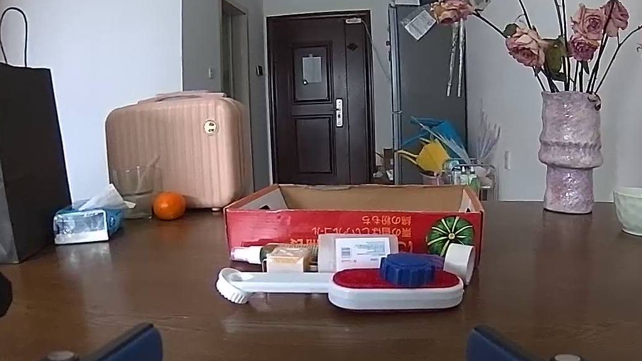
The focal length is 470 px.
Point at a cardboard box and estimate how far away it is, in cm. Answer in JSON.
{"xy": [281, 214], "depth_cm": 58.3}
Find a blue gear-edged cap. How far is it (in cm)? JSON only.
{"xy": [400, 268], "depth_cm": 42.6}
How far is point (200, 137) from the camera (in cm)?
92.4
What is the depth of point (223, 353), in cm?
36.7
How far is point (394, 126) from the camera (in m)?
3.424
